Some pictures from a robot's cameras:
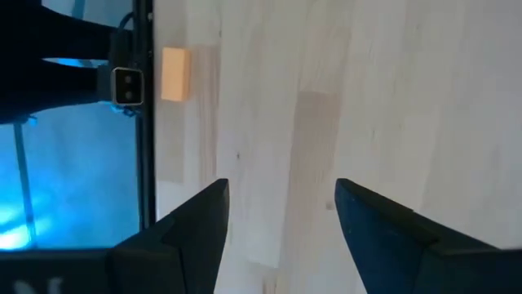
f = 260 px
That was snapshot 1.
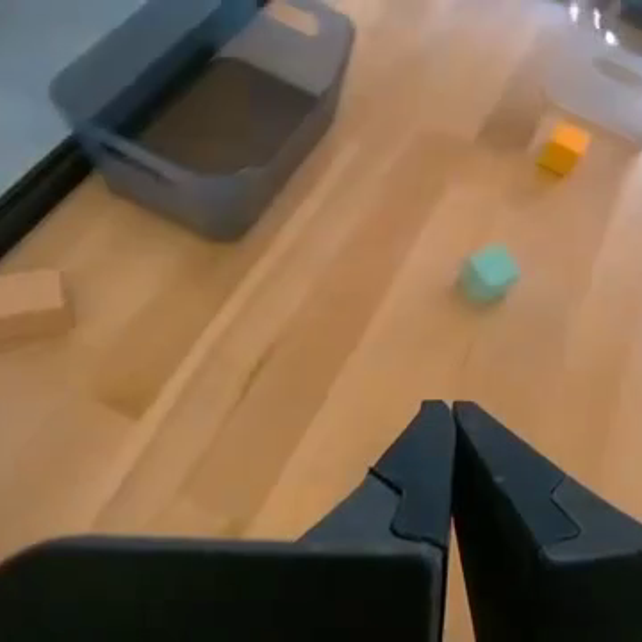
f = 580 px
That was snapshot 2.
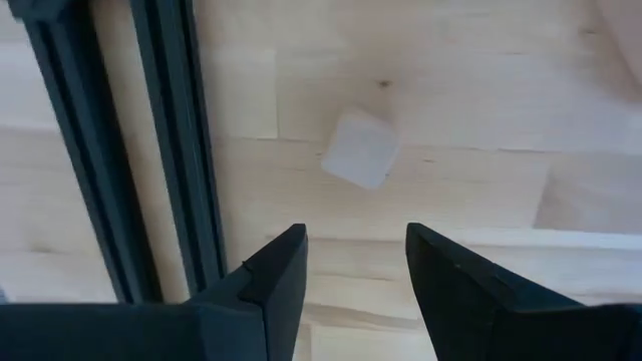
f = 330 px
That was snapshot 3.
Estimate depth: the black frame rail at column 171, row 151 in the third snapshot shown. The camera is 17.9cm from the black frame rail at column 171, row 151 in the third snapshot shown.
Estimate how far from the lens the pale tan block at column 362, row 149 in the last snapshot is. Close to 18.4cm.
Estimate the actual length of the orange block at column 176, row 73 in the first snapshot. I make the orange block at column 176, row 73 in the first snapshot about 6.5cm.
